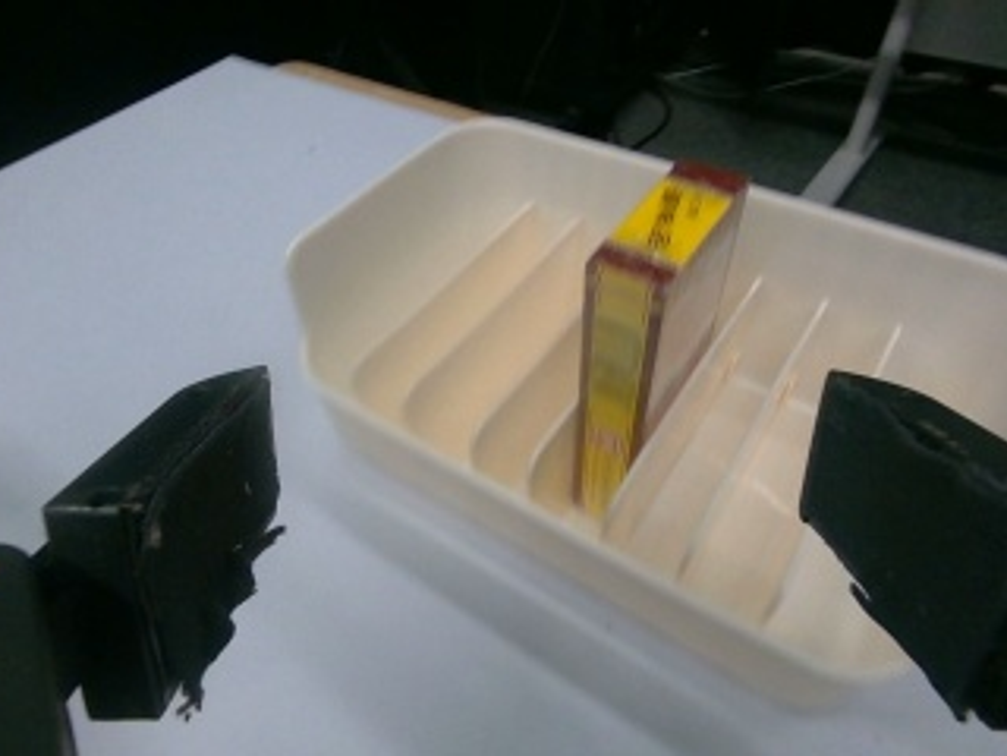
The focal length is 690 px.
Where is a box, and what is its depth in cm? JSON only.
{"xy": [656, 278], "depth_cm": 17.5}
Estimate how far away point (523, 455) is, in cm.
24.5
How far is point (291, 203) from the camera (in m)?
0.439
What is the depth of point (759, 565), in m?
0.251
